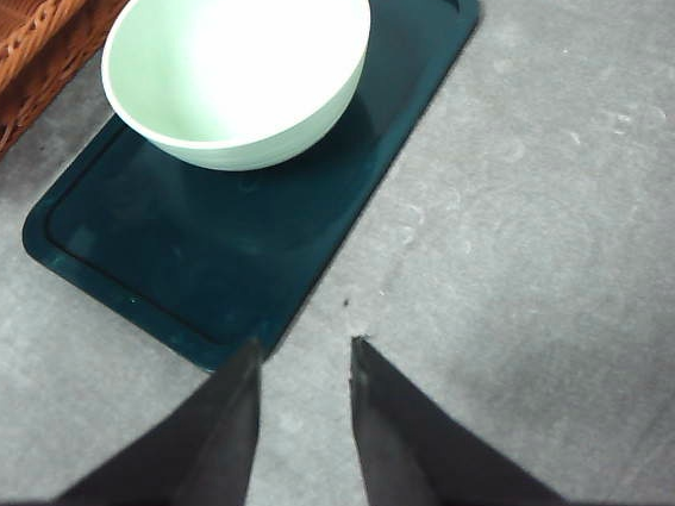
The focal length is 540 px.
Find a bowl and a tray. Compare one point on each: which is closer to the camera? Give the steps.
Bowl: at (231, 64), depth ~ 31.4 cm
Tray: at (207, 257), depth ~ 27.6 cm
Comparison: 27.6 < 31.4
Answer: tray
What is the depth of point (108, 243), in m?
0.29
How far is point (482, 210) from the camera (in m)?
0.27
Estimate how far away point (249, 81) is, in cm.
31.1
